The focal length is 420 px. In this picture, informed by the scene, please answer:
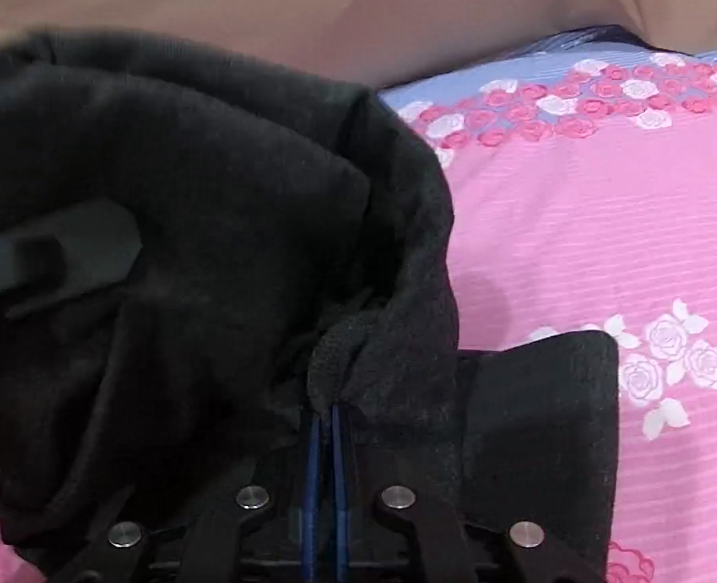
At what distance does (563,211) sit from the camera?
224 mm

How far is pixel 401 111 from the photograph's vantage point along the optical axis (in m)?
0.411

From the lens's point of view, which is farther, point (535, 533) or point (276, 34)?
point (276, 34)

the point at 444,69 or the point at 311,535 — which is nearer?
the point at 311,535

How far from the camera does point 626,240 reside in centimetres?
19.0

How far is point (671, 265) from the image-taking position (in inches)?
6.57

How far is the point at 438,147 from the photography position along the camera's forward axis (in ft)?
1.094

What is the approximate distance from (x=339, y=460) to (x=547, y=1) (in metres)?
0.480

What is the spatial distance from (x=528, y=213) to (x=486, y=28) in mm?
284

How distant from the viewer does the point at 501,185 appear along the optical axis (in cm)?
26.4

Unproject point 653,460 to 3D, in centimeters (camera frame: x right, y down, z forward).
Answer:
(11.2, 6.1, 11.6)

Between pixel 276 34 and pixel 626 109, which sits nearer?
pixel 626 109

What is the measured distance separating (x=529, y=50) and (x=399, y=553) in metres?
0.504

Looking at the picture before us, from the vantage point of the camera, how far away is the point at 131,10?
1.065 feet

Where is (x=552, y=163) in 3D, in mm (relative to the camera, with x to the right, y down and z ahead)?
(138, -91, 260)

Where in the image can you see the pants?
(195, 221)

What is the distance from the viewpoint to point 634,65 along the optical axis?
0.300m

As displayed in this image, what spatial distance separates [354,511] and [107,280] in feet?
0.226
